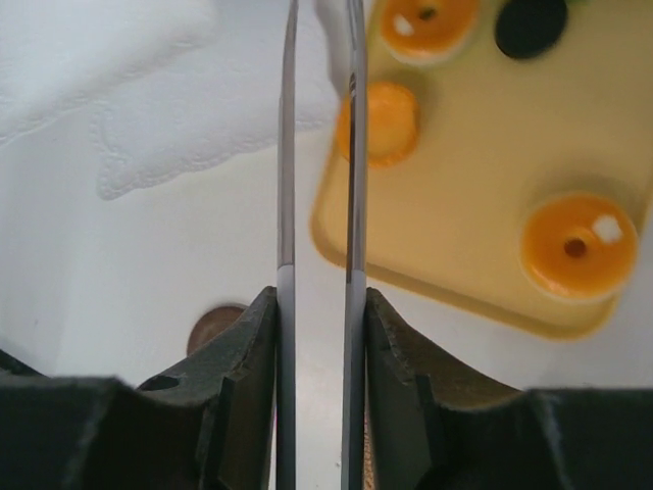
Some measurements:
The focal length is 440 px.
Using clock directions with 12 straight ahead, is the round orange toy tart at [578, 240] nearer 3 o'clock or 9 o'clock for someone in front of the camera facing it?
9 o'clock

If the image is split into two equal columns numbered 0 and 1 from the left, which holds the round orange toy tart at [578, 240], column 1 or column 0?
column 1

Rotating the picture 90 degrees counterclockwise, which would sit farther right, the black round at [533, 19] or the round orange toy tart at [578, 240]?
the round orange toy tart

